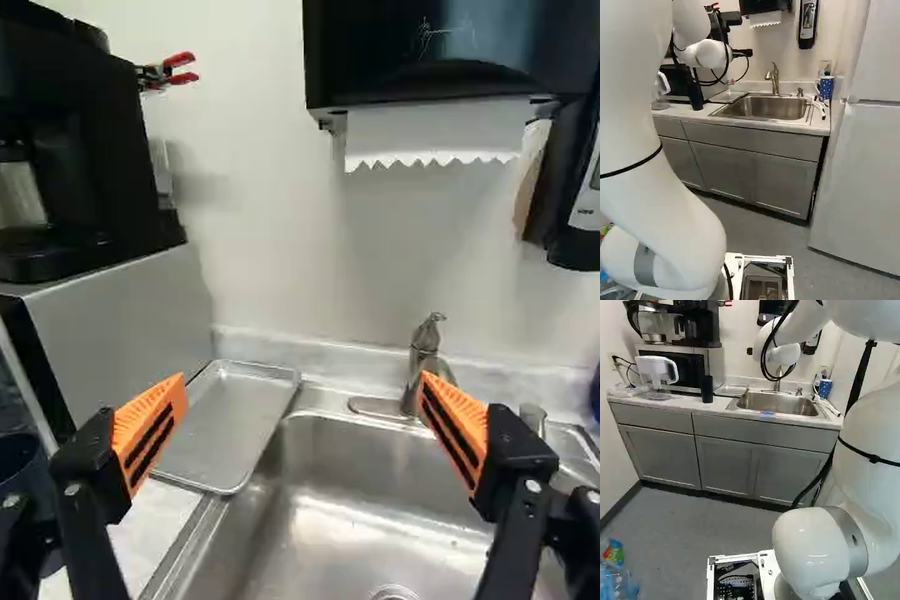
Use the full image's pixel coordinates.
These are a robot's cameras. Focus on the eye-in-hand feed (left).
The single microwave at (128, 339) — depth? 49 centimeters
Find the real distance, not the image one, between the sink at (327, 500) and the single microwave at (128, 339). 51 centimeters
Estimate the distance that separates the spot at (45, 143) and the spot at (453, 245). 68 centimeters
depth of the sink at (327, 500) 61 centimeters
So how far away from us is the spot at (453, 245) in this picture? 57 centimeters
